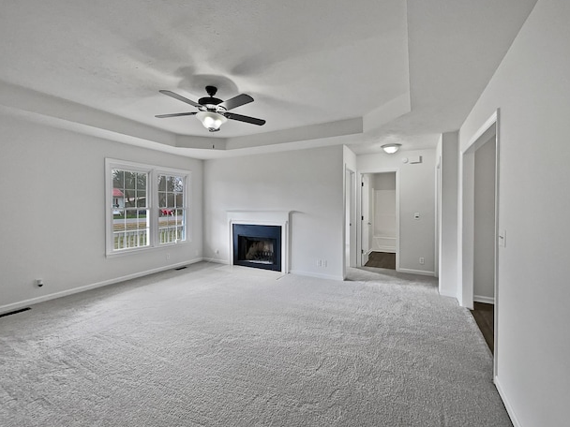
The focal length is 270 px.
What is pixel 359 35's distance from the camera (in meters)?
2.15

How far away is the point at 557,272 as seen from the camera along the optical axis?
4.29 feet

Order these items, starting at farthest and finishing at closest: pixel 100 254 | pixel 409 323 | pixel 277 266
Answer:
pixel 277 266, pixel 100 254, pixel 409 323

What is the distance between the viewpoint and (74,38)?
2202mm

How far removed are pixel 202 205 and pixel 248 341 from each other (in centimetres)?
448

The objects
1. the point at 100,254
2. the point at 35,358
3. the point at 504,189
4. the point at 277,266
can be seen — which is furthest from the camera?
the point at 277,266

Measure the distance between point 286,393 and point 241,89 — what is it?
3078 mm

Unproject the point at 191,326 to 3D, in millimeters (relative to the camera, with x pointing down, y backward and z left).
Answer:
(1286, -3126, 1066)

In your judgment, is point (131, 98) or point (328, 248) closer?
point (131, 98)

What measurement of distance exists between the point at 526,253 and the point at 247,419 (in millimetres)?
2023

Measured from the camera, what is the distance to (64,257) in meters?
4.11

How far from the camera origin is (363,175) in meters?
6.52

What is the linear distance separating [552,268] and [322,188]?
3.96 metres

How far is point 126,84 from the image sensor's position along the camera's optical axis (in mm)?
3033

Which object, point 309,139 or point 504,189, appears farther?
point 309,139

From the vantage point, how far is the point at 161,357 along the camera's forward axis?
2503mm

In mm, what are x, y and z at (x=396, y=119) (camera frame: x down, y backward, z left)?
(-1223, -3547, -1436)

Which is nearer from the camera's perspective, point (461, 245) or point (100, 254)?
point (461, 245)

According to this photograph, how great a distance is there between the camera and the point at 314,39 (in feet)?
7.28

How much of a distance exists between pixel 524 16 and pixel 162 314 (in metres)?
4.24

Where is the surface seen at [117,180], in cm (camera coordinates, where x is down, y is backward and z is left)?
(-60, -488, 301)

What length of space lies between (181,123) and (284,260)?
10.4 ft

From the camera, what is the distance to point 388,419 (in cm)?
181
